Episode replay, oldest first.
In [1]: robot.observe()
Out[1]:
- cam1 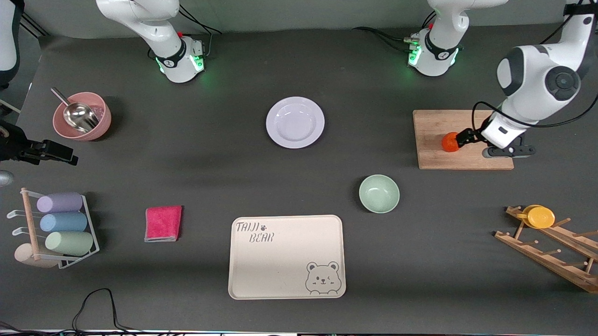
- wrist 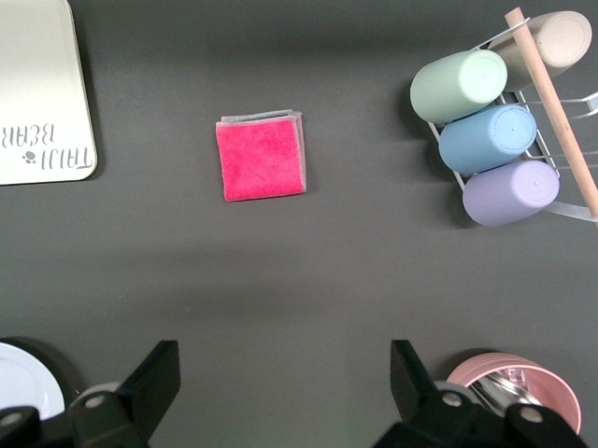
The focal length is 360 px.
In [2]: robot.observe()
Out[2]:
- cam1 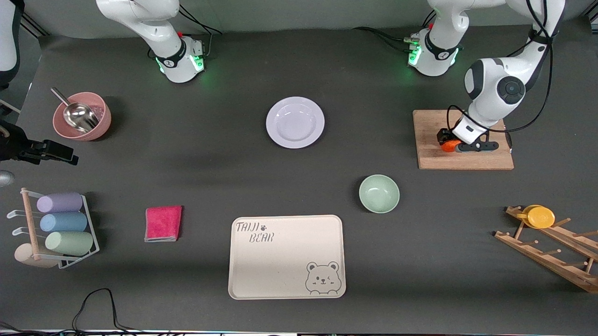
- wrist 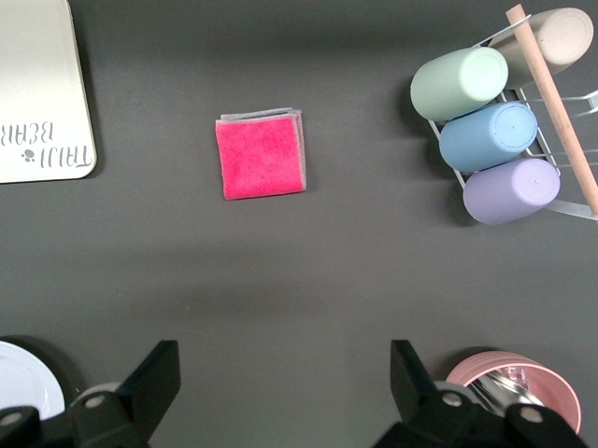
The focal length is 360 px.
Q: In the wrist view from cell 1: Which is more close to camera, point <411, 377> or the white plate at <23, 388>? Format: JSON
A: {"value": "point <411, 377>"}
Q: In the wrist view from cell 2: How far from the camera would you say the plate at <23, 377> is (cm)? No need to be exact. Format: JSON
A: {"value_cm": 60}
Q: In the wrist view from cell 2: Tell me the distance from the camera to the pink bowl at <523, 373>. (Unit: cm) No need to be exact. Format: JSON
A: {"value_cm": 55}
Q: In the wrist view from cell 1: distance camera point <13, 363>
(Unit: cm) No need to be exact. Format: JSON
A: {"value_cm": 59}
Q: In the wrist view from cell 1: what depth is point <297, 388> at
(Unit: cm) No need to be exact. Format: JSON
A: {"value_cm": 61}
